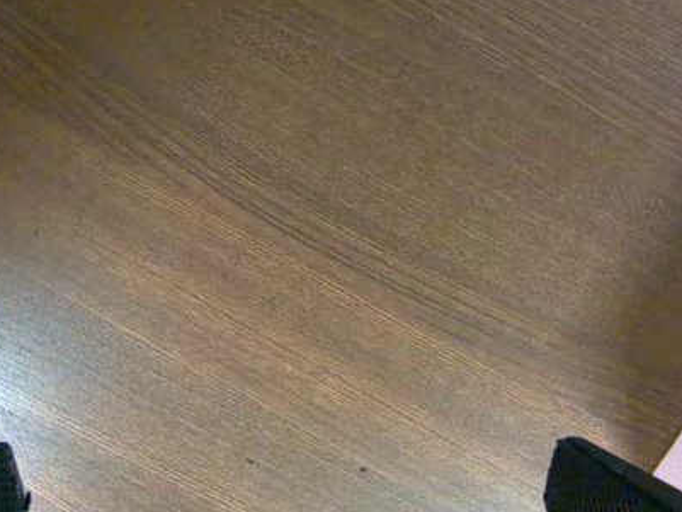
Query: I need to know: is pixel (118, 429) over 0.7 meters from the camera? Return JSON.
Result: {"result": false}
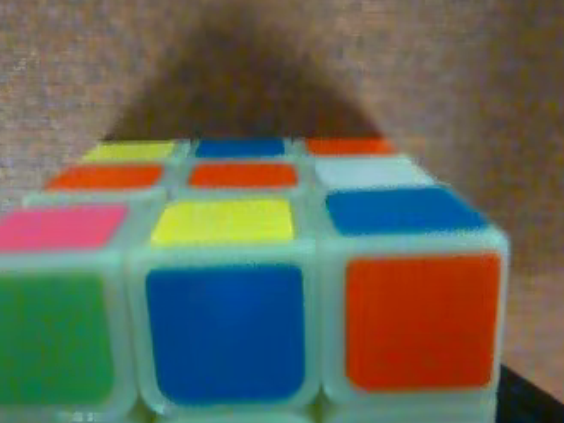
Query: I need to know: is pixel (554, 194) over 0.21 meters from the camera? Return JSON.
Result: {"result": false}
